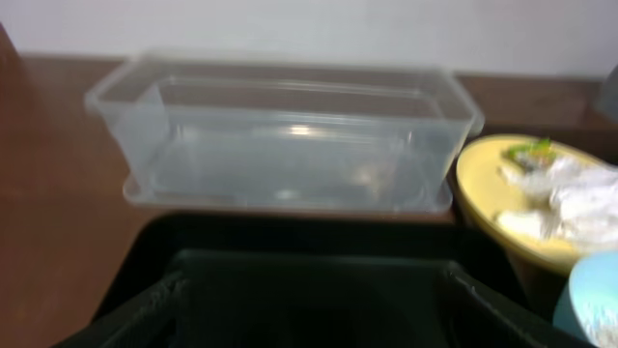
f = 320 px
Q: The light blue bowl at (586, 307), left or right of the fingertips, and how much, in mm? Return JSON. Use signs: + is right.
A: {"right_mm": 183}
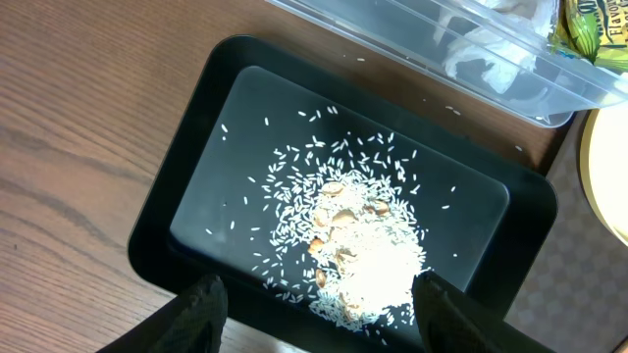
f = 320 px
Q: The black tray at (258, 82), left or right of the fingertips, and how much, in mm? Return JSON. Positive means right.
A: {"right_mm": -46}
